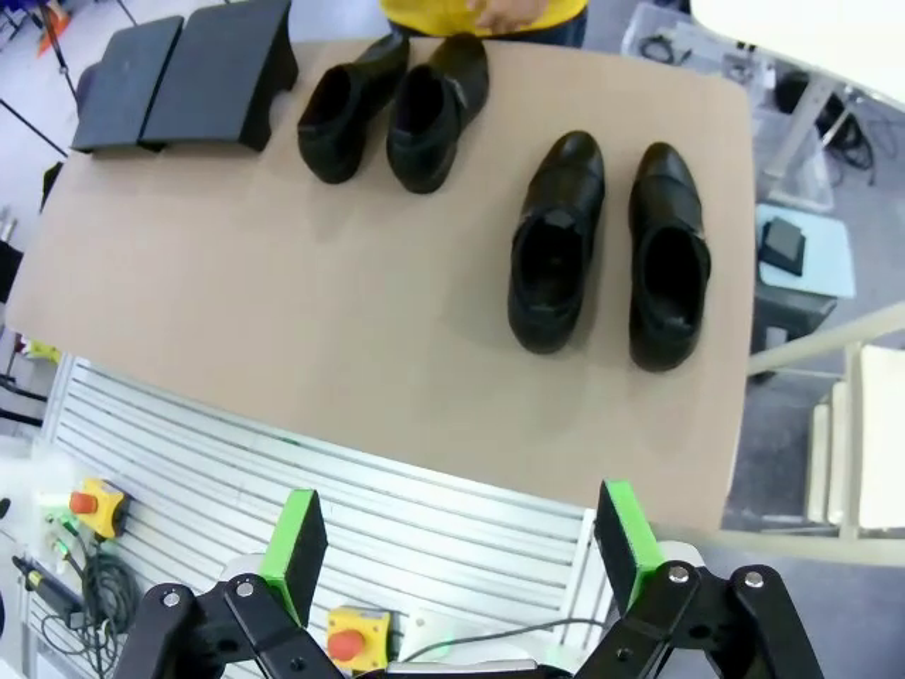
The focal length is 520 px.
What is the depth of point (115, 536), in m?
0.707
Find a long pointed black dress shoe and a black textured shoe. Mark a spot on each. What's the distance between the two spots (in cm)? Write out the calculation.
Long pointed black dress shoe: pixel (670, 255), depth ≈ 47.9 cm
Black textured shoe: pixel (563, 201), depth ≈ 48.4 cm
Gap across the image ≈ 12.1 cm
Depth gap = 48.4 − 47.9 = 0.5 cm
Total distance = √(gap across the image² + depth gap²) = √(12.1² + 0.5²) = 12.1 cm
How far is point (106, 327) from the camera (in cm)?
65.2
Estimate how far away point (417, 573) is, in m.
0.625
